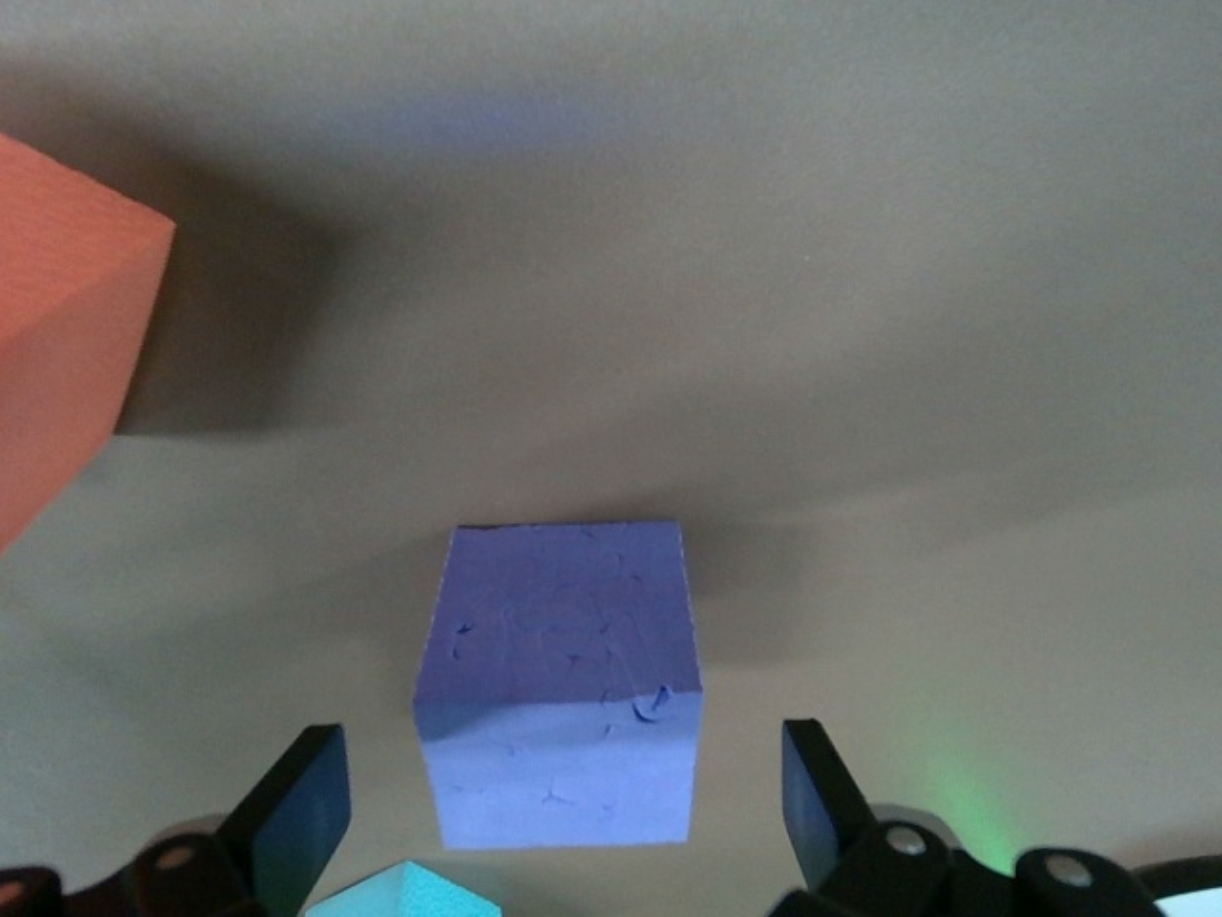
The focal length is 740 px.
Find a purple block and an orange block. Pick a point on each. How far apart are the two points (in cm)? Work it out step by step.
Purple block: at (558, 686), depth: about 15.4 cm
Orange block: at (83, 249), depth: about 13.5 cm
Difference across the image: about 12.2 cm
Depth difference = 15.4 - 13.5 = 1.9 cm
Total distance = sqrt(difference across the image^2 + depth difference^2) = sqrt(12.2^2 + 1.9^2) = 12.3 cm
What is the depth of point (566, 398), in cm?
18.0
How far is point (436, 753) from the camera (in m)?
0.16
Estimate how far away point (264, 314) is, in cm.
16.5
